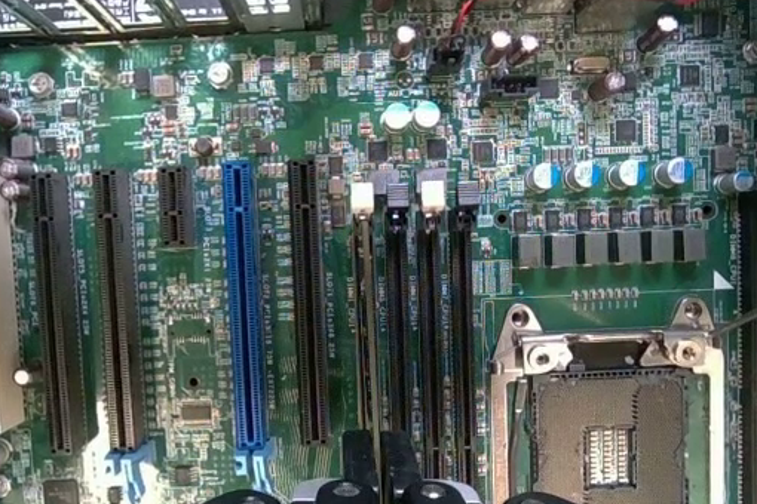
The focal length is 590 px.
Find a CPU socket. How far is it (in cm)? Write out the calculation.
Position in the image: (606, 446)
Edge pixels: (490, 436), (724, 428)
Size in pixels = sqrt((724 - 490)**2 + (436 - 428)**2) = 234 px
Real size ~ 7.7 cm
Distance from the camera = focal length * real size / size in pixels = 590 * 7.7 / 234 = 19.4 cm
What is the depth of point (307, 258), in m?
0.19
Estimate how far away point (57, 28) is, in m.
0.18
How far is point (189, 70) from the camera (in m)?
0.19
